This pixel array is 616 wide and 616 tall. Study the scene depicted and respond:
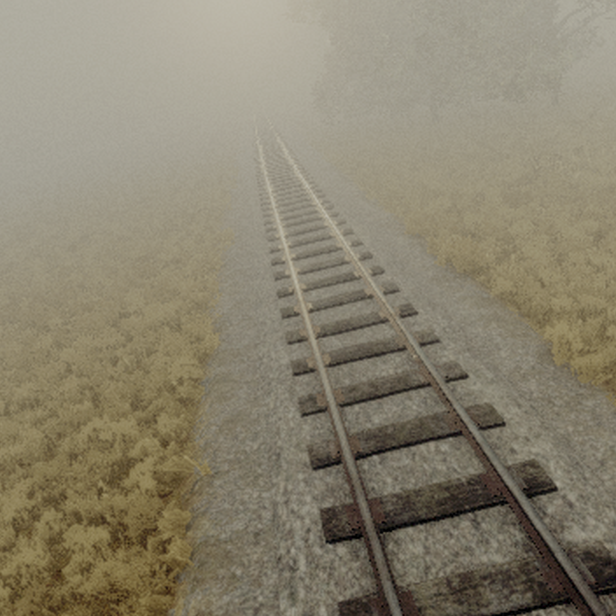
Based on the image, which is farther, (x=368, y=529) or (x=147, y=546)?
(x=147, y=546)

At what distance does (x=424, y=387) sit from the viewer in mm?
8247

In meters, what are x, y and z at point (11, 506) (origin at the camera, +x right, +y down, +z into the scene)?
(-4.32, 2.89, 7.95)

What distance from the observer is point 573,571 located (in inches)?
191

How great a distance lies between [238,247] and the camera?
17.9 m

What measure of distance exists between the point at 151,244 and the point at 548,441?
55.4ft

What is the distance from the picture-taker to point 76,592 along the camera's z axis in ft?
22.0

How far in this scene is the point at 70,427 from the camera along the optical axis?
10.0 metres

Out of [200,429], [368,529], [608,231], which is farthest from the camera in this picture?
[608,231]

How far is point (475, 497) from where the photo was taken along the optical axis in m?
6.05

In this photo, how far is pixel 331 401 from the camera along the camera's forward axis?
797 centimetres

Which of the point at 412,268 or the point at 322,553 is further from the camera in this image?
the point at 412,268

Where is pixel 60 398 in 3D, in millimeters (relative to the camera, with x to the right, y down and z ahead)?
(-4936, 1795, 10919)

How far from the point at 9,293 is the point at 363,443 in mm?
16854

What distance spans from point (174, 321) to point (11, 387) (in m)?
3.98

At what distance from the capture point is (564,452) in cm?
661

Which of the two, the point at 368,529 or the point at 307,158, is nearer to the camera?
the point at 368,529

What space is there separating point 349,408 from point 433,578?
308 centimetres

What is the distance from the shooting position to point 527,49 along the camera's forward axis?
29618 millimetres

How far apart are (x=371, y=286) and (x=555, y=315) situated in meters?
3.50

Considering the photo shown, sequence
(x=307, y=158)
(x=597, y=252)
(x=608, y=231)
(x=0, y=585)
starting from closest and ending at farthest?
1. (x=0, y=585)
2. (x=597, y=252)
3. (x=608, y=231)
4. (x=307, y=158)

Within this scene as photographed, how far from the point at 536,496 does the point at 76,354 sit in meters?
9.71
